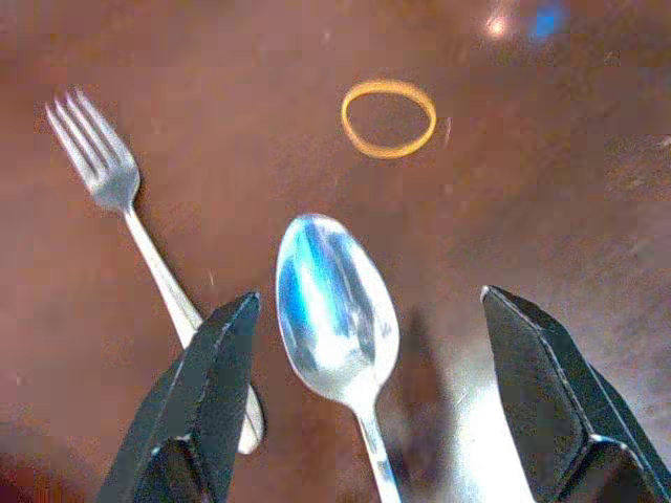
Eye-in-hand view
### Could you estimate how far pixel (x=606, y=302) is from the camera? (in mm) A rough figure will do.
150 mm

### Could you estimate how far the spoon at (x=339, y=314) is from the camera? (in mm) A rough figure will do.
140 mm

### Could you estimate how far pixel (x=393, y=392) is from the camera? (in mm) A rough figure will do.
145 mm

### Could you estimate how far pixel (x=193, y=432) is from the camera? (in mm) A rough figure will do.
66 mm

### Could you estimate how far pixel (x=287, y=118) is from the camera? (in mm) A rough figure will do.
197 mm

### Could you estimate how far pixel (x=83, y=320) is from the camera? (in mm) A rough figure will do.
172 mm

### How far into the scene is pixel (x=353, y=343), counting from the camera? (in mm) A rough figure will do.
138 mm

### How far away does pixel (x=135, y=440) sit from the point where this was shot? (in mm) A rough figure will do.
65 mm

